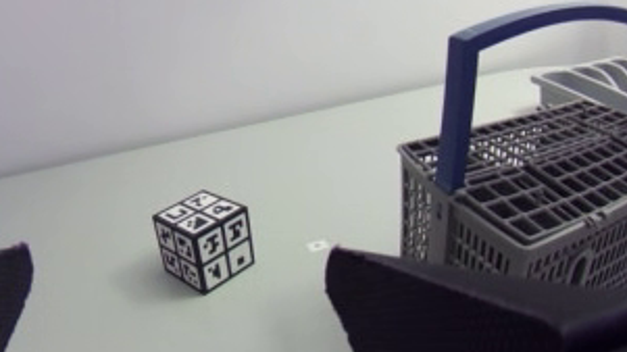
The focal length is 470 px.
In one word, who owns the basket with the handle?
Unknown

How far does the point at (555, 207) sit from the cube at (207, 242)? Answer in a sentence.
The vector from the cube at (207, 242) to the point at (555, 207) has a length of 26.2 cm.

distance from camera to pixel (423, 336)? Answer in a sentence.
The z-distance from the camera to pixel (423, 336) is 7.7 cm.

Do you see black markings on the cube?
Yes, black markings.

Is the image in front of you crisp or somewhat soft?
Somewhat soft

